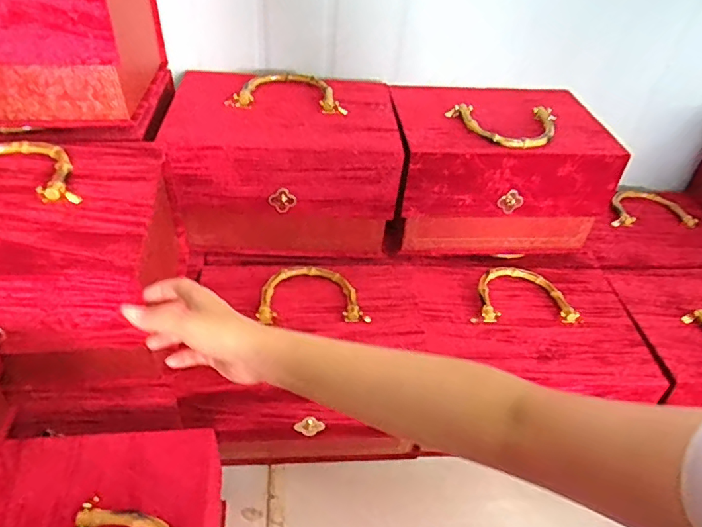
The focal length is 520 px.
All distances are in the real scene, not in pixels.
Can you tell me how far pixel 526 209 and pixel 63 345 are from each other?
1.962 feet

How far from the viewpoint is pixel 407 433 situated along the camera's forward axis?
0.396 meters

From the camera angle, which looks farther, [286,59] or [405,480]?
[286,59]

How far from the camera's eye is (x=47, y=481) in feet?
1.623

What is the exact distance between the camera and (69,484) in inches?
19.45

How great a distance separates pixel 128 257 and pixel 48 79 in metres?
0.246

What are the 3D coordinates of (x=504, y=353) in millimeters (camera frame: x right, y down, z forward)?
(196, 115, 663)

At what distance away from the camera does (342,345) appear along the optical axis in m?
0.404

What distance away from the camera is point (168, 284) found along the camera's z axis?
0.475 m

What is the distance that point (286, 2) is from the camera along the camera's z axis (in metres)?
0.789

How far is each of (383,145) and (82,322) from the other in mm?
397

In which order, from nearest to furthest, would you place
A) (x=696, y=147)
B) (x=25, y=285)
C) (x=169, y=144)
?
(x=25, y=285) → (x=169, y=144) → (x=696, y=147)

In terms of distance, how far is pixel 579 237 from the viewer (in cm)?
79.3

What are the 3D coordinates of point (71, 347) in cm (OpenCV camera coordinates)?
(-27.6, 8.3, 51.2)

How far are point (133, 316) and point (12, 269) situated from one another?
13.4 centimetres

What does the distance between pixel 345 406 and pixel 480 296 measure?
14.46 inches

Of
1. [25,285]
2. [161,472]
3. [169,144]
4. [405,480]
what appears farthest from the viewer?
[405,480]

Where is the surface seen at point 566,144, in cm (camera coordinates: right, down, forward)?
(28.4, -15.7, 68.4)

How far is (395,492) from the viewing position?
66.7cm

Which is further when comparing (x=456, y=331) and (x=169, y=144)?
(x=456, y=331)

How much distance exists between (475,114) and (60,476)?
670mm

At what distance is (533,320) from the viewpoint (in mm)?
709

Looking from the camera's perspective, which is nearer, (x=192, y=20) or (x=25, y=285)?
(x=25, y=285)
